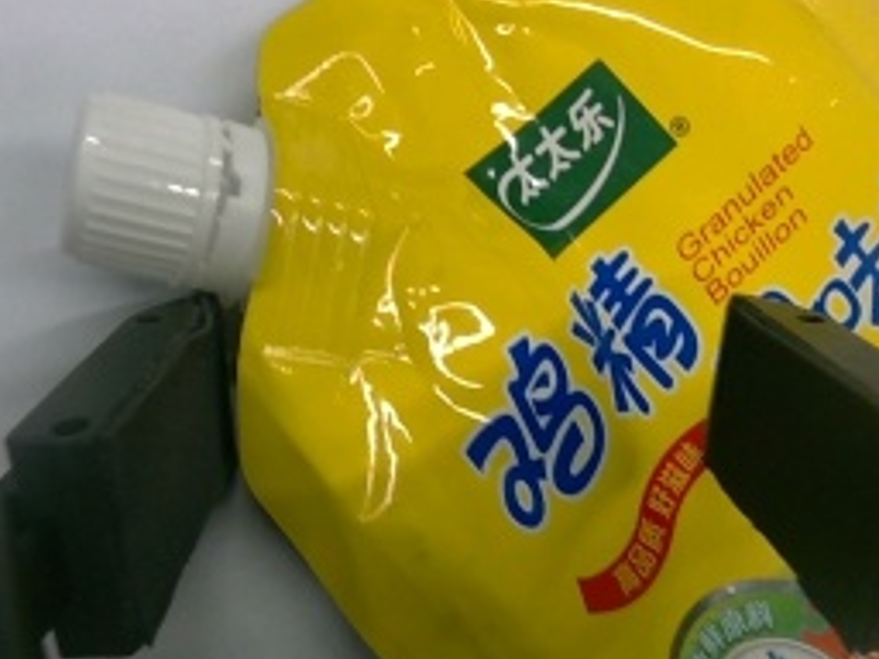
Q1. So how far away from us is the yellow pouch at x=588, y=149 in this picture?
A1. approx. 12 centimeters

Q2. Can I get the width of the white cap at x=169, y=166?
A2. approx. 2 centimeters

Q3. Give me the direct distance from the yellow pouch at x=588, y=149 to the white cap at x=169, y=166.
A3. approx. 7 centimeters

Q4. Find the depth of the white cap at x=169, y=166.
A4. approx. 8 centimeters

